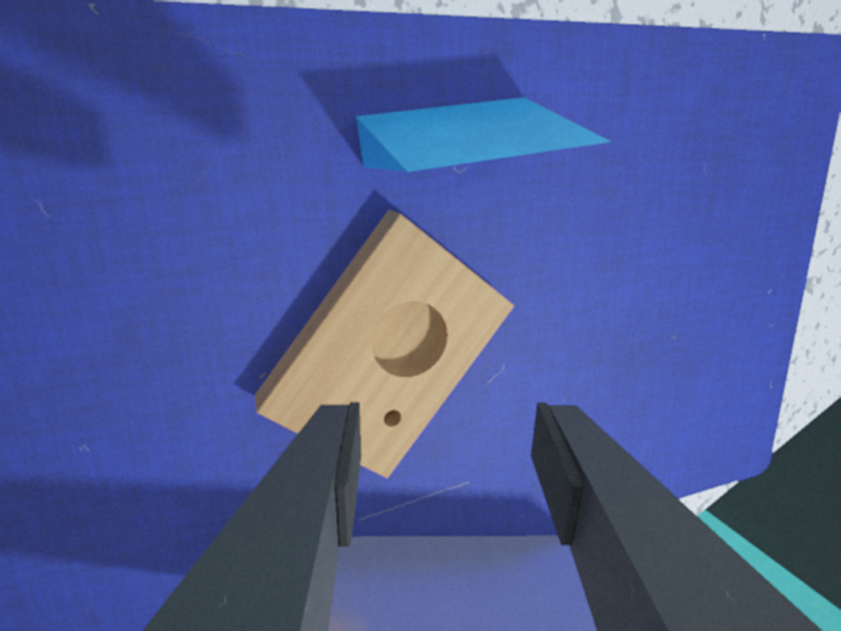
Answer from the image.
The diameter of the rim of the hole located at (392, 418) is 0.009 meters.
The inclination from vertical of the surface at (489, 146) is 19 degrees.
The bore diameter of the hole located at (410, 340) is 0.036 meters.
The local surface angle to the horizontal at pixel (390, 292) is 0 degrees.
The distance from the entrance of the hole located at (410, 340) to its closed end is 0.012 meters.
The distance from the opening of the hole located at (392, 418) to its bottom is 0.011 meters.
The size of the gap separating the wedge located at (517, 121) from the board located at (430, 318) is 0.019 meters.
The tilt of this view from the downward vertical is 26 degrees.
